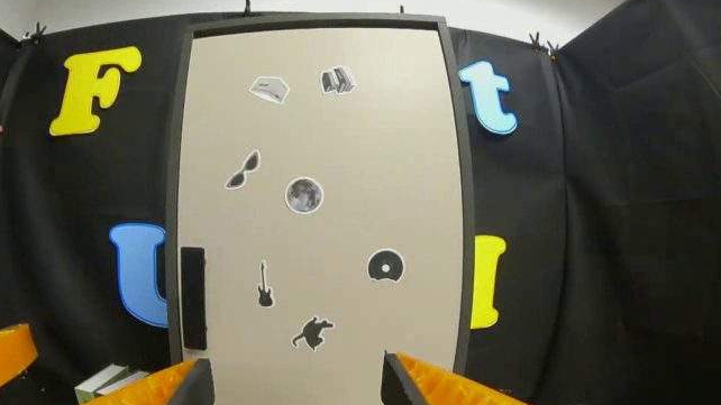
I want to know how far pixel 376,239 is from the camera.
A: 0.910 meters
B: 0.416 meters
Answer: B: 0.416 meters
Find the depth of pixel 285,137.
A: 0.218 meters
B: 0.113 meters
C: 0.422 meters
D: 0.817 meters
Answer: C: 0.422 meters
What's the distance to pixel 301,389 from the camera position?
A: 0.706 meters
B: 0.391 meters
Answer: B: 0.391 meters
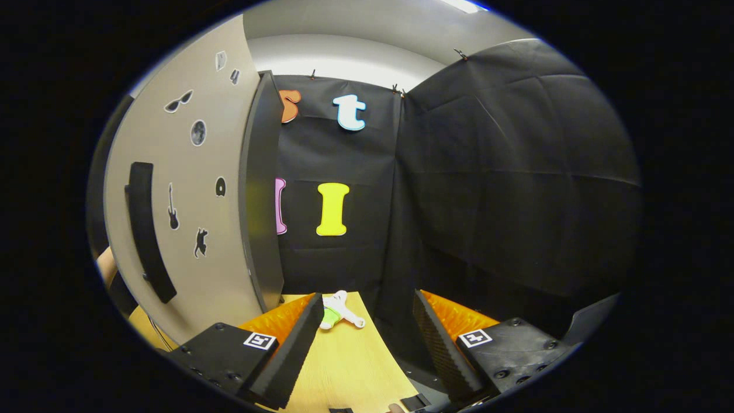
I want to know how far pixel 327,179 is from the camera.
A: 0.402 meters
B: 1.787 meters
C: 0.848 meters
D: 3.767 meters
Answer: C: 0.848 meters
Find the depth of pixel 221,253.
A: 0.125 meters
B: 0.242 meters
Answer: B: 0.242 meters
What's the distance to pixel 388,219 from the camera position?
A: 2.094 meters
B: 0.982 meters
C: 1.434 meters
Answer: B: 0.982 meters
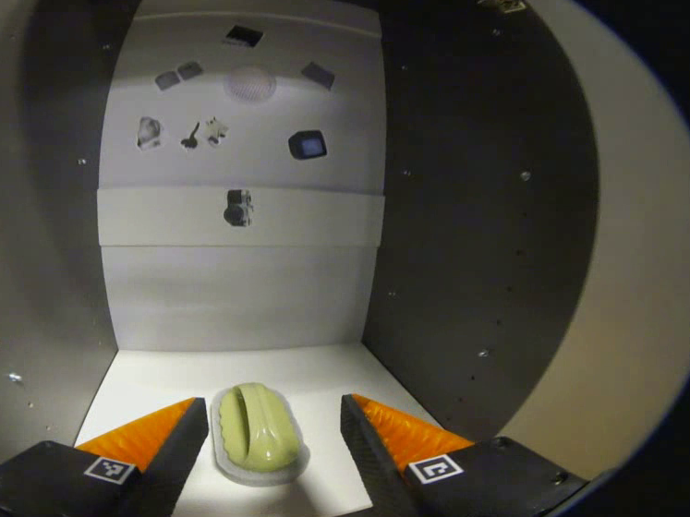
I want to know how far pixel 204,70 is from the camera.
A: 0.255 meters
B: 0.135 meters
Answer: A: 0.255 meters
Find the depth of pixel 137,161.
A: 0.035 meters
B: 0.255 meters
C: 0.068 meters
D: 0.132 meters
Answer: B: 0.255 meters
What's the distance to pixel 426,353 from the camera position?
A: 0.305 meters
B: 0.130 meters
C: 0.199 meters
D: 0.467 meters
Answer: A: 0.305 meters
